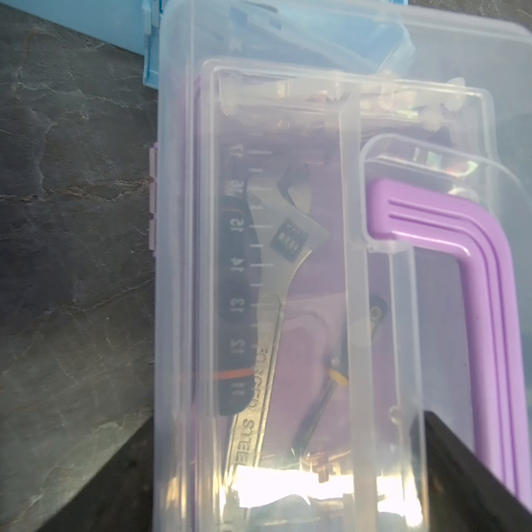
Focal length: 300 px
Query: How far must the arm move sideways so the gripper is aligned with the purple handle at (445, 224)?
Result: right by 49 mm
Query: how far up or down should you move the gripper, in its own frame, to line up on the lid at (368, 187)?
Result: up by 67 mm
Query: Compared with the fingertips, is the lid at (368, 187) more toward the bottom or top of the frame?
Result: top
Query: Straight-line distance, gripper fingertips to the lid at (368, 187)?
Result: 76 mm
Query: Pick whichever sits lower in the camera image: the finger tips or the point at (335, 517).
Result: the point at (335, 517)
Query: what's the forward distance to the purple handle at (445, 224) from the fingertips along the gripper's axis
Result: 22 mm
